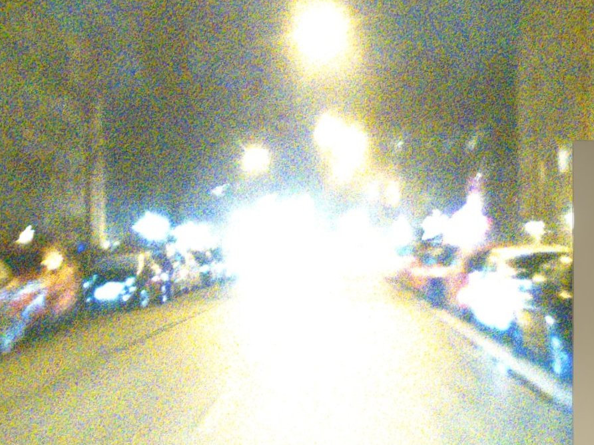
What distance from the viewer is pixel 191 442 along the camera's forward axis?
8.35 m

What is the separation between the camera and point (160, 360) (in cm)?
1448

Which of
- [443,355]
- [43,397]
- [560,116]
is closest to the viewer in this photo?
[43,397]

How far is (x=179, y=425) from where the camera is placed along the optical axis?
9184 mm

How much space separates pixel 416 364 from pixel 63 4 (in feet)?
57.4

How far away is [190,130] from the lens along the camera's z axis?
65085 mm

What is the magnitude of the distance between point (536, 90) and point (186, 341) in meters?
53.8

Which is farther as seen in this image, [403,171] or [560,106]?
[403,171]

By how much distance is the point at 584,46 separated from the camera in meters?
48.5

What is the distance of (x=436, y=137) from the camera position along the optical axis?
38.8m

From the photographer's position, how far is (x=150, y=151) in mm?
42771

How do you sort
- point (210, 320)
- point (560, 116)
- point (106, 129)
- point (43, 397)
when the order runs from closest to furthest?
point (43, 397) < point (210, 320) < point (106, 129) < point (560, 116)

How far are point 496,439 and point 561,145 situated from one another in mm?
49034

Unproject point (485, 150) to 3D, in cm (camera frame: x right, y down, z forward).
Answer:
(681, -247, 3857)

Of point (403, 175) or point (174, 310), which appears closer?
point (174, 310)

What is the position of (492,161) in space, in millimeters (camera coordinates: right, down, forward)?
(7031, -2105, 38429)

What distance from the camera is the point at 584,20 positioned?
159 ft

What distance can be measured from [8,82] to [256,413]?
185ft

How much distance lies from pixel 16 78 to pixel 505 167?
1378 inches

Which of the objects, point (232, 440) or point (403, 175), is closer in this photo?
point (232, 440)

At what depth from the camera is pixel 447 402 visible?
10407mm

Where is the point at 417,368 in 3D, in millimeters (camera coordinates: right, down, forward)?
(1520, 1750, 13461)

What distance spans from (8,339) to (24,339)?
12.2 inches
